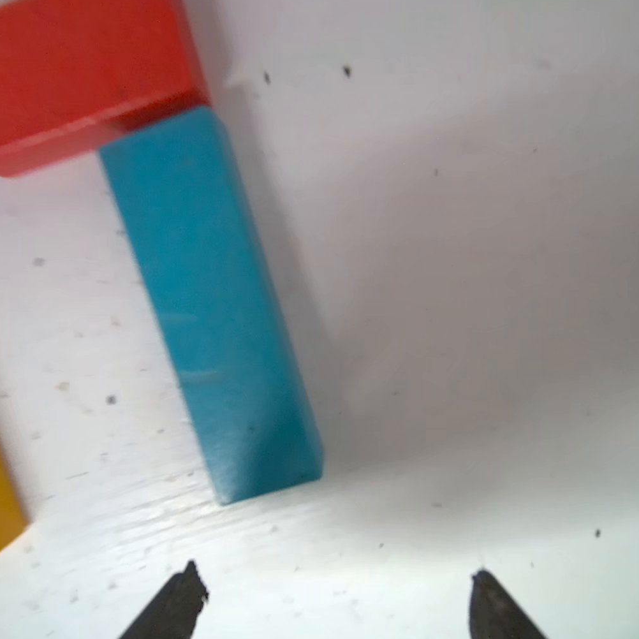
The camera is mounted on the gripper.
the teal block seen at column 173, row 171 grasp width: 2.9 centimeters
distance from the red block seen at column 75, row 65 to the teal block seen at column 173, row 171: 3.0 centimeters
